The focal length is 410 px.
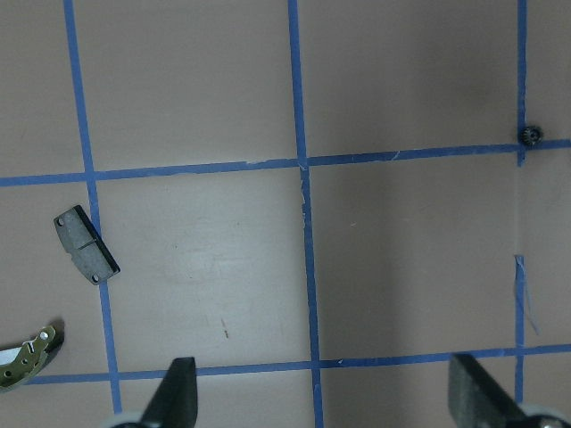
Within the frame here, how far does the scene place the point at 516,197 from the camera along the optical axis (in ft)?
1.530

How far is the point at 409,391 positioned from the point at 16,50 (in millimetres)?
595

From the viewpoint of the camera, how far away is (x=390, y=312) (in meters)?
0.485

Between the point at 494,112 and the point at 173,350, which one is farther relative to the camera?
the point at 173,350

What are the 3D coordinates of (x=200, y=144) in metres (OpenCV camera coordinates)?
(-0.098, -0.079, 0.462)

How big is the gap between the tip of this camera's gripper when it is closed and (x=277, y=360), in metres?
0.354

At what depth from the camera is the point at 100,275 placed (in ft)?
1.554

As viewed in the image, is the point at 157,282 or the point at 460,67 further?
the point at 157,282

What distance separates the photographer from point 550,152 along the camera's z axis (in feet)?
1.507

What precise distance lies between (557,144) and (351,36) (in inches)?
10.13

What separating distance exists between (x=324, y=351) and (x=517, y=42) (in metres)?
0.407

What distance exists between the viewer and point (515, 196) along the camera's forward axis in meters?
0.466

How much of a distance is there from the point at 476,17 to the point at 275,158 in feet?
0.862

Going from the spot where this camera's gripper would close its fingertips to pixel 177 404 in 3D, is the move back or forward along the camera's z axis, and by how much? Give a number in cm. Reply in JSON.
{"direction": "back", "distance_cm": 3.8}

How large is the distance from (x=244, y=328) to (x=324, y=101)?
0.277 metres

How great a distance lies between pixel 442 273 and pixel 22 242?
48.6 cm

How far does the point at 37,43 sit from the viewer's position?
1.472 feet

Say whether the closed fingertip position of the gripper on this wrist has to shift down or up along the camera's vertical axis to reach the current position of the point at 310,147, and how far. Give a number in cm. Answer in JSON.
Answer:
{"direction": "up", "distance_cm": 13.3}

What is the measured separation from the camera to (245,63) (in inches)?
17.71

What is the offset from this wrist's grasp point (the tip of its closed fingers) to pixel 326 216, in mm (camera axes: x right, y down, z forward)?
(31, -57, 311)

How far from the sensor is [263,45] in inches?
17.61

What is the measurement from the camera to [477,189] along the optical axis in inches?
18.32

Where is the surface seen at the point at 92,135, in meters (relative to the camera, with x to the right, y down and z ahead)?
(-0.218, -0.089, 0.461)

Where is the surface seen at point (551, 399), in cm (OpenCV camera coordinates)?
(32.0, 22.3, 49.8)
